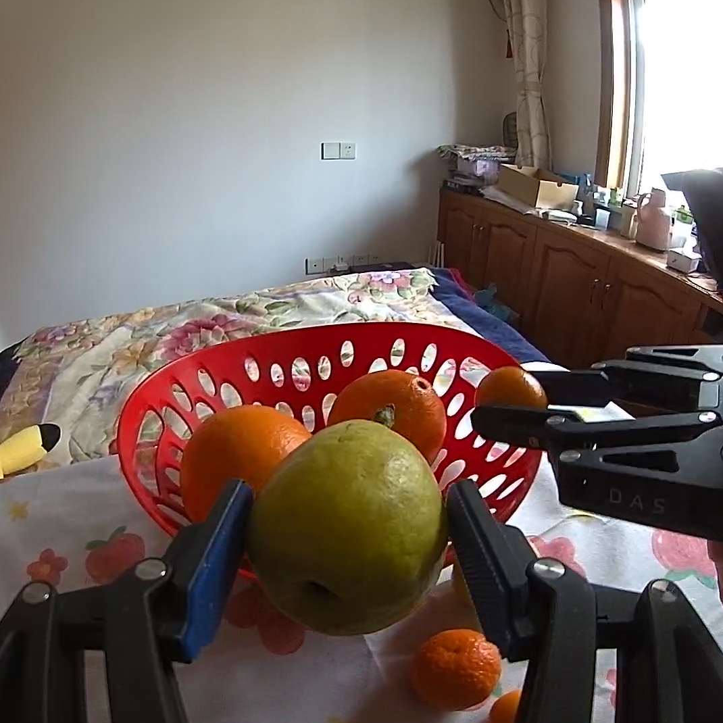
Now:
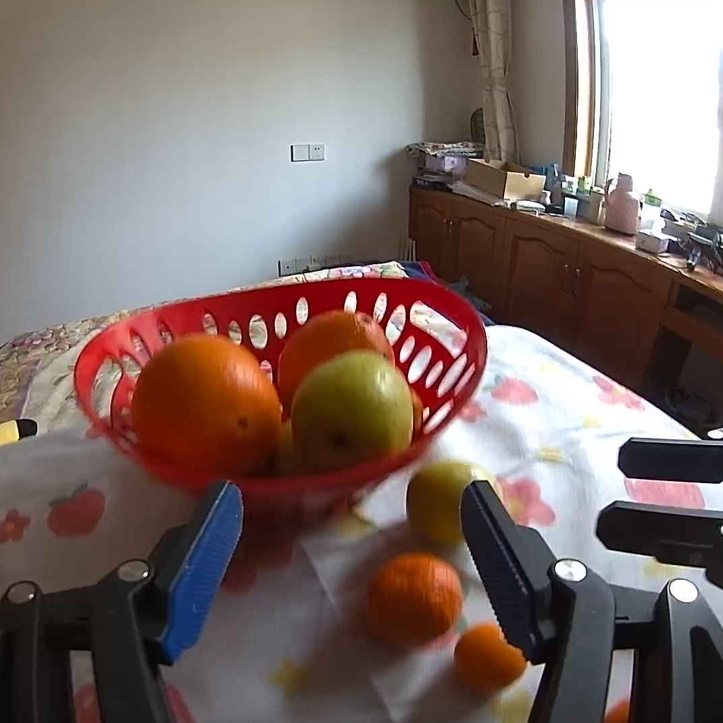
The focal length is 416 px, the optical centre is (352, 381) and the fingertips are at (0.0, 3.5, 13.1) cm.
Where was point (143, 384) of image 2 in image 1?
[191, 455]
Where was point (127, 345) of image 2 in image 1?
[168, 396]
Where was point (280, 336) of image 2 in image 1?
[324, 378]
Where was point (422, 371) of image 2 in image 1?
[471, 430]
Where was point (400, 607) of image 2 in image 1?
[446, 681]
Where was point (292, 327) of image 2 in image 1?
[337, 370]
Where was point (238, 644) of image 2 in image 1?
[287, 702]
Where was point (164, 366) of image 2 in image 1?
[213, 439]
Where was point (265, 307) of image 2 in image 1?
[308, 349]
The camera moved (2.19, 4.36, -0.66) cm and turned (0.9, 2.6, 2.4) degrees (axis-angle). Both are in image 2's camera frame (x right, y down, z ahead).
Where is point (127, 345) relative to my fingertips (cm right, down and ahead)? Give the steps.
Same point in image 1: (168, 396)
Lens distortion: too large to triangulate
Depth ~ 25.7 cm
Right of the camera ~ -15.6 cm
Down from the camera ~ -2.5 cm
From the fingertips = (right, down, depth) - fingertips = (-15.6, -2.5, 25.7) - (0.0, 3.5, 13.1) = (-15.6, -6.0, 12.6) cm
Is that point where the fingertips would close? no
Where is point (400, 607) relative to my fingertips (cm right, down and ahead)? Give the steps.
Same point in image 1: (446, 681)
Lens distortion: too large to triangulate
Depth ~ 16.0 cm
Right of the camera ~ 2.1 cm
Down from the camera ~ 9.8 cm
From the fingertips = (right, down, depth) - fingertips = (2.1, 9.8, 16.0) - (0.0, 3.5, 13.1) = (2.1, 6.3, 2.9) cm
Is that point where the fingertips would close? no
